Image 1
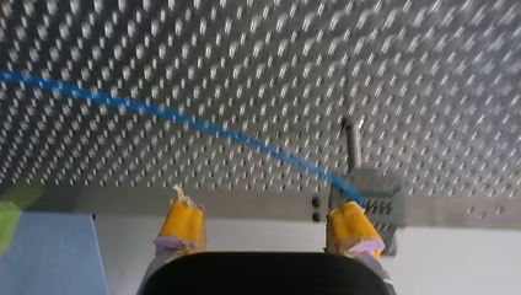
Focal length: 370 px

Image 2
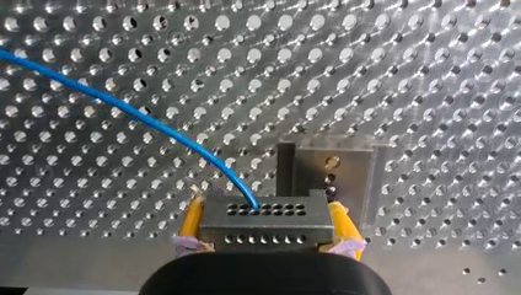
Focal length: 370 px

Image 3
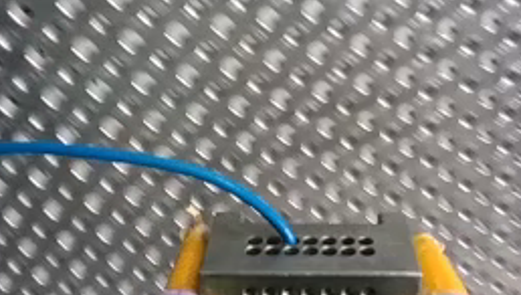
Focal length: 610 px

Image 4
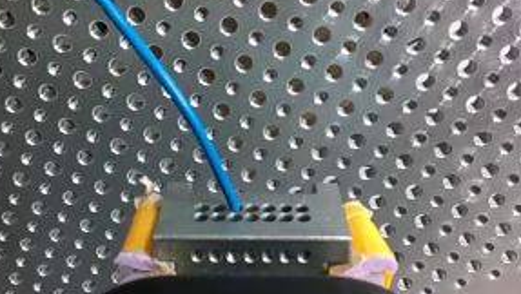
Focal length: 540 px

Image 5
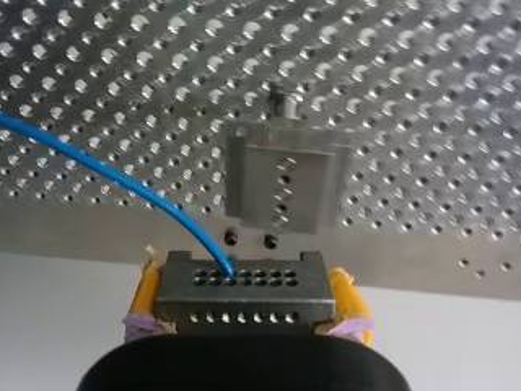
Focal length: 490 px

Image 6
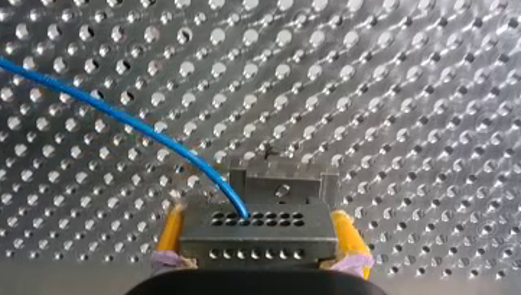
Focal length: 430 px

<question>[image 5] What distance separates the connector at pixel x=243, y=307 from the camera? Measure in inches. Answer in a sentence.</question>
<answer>The image puts the connector at pixel x=243, y=307 at a depth of 4.5 inches.</answer>
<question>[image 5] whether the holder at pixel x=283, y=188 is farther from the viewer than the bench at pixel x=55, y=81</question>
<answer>no</answer>
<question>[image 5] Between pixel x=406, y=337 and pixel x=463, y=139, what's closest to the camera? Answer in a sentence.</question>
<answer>For pixel x=406, y=337 versus pixel x=463, y=139, closer to the camera is pixel x=463, y=139.</answer>
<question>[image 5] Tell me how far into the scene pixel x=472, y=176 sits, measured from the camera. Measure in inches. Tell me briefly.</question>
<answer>Looking through the camera, pixel x=472, y=176 is about 12.3 inches away.</answer>
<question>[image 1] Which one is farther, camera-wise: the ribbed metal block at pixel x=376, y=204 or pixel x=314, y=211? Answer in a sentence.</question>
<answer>Between the ribbed metal block at pixel x=376, y=204 and pixel x=314, y=211, the more distant from the lens is pixel x=314, y=211.</answer>
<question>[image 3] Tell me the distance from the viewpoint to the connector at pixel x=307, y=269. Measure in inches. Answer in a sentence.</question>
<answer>The camera is separated from the connector at pixel x=307, y=269 by 4.5 inches.</answer>
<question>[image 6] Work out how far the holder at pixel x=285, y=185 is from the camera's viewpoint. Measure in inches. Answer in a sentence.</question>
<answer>The z-distance from the camera to the holder at pixel x=285, y=185 is 6.9 inches.</answer>
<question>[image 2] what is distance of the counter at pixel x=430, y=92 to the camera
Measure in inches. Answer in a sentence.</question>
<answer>From where the picture was taken, the counter at pixel x=430, y=92 is about 9.8 inches away.</answer>
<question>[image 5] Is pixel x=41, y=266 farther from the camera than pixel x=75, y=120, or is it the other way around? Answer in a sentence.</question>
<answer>Between pixel x=41, y=266 and pixel x=75, y=120, the greater distance from the camera belongs to pixel x=41, y=266.</answer>
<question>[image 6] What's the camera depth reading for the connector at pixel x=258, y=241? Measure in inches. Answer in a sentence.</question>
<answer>In camera coordinates, the connector at pixel x=258, y=241 has a depth of 4.6 inches.</answer>
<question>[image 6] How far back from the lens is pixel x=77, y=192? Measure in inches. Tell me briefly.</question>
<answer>Measured from the camera, pixel x=77, y=192 is 12.4 inches away.</answer>
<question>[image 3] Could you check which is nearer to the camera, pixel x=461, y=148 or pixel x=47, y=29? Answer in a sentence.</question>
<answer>Comparing how far pixel x=461, y=148 and pixel x=47, y=29 are from the camera, the nearer is pixel x=47, y=29.</answer>
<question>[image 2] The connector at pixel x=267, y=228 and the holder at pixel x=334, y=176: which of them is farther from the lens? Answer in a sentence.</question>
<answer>From the camera's viewpoint, the farther of the connector at pixel x=267, y=228 and the holder at pixel x=334, y=176 is the holder.</answer>
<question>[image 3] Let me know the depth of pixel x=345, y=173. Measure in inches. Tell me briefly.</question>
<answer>The distance from the camera to pixel x=345, y=173 is 12.3 inches.</answer>
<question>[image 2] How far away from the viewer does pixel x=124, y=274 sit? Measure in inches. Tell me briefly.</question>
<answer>From the lens, pixel x=124, y=274 is about 13.4 inches away.</answer>
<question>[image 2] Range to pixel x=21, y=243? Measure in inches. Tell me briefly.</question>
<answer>The camera sees pixel x=21, y=243 at a depth of 13.1 inches.</answer>
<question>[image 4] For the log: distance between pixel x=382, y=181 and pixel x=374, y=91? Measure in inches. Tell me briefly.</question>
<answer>distance from pixel x=382, y=181 to pixel x=374, y=91 is roughly 2.1 inches</answer>
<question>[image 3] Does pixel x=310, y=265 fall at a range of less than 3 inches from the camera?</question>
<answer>no</answer>
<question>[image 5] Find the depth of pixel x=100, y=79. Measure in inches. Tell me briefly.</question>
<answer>The camera is separated from pixel x=100, y=79 by 11.2 inches.</answer>
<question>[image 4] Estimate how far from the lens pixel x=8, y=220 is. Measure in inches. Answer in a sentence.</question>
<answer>Seen from the camera, pixel x=8, y=220 lies at a depth of 12.5 inches.</answer>
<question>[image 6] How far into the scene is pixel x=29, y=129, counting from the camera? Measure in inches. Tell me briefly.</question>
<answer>The camera is separated from pixel x=29, y=129 by 11.6 inches.</answer>
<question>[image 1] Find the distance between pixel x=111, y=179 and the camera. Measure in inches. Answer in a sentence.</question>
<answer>Seen from the camera, pixel x=111, y=179 lies at a depth of 17.5 inches.</answer>
